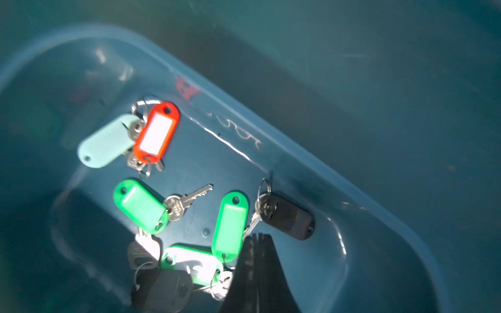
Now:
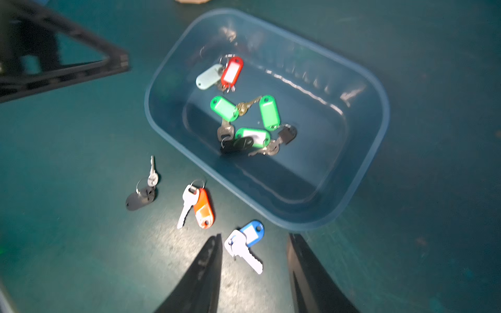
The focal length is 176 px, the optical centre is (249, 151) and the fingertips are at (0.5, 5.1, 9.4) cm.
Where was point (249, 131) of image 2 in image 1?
[188, 253]
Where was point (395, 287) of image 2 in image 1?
out of view
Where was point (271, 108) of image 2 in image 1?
[238, 218]
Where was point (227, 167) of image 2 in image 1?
out of view
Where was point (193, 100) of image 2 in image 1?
[80, 183]
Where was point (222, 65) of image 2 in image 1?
[138, 118]
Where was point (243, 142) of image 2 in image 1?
[174, 286]
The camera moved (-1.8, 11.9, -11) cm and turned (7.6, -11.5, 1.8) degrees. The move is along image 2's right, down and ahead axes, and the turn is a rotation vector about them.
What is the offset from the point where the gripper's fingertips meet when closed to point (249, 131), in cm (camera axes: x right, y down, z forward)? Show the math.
In image 1: (188, 253)
Lens distortion: small
With the camera's turn undone = (188, 253) rotated by (-7.6, 11.5, -1.8) degrees = (226, 282)
Shift in y = 282 - 131 = 151 px
Pixels from centre = 282 - 151 = 131 px
Depth = (focal length * move down - pixels from centre * move ahead) / shift = (176 * 11.9 - 131 * (-11)) / 151 = (2094.4 - (-1441)) / 151 = 3535.4 / 151 = 23.4 cm
Right of the camera: about 0.0 cm
Down from the camera: about -2.5 cm
Offset = (right, down, depth) - fingertips = (0.0, -2.5, 23.4) - (0.5, 5.1, 9.4) = (-0.5, -7.6, 14.0) cm
Between the fingers? no
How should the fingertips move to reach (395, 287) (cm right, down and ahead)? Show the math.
In image 1: out of view, so can't triangulate
Depth: about 18.8 cm
Right of the camera: about 15.7 cm
Down from the camera: about 13.6 cm
Offset = (right, down, depth) - fingertips = (15.7, 13.6, 18.8) - (0.5, 5.1, 9.4) = (15.2, 8.5, 9.4) cm
Between the fingers? no
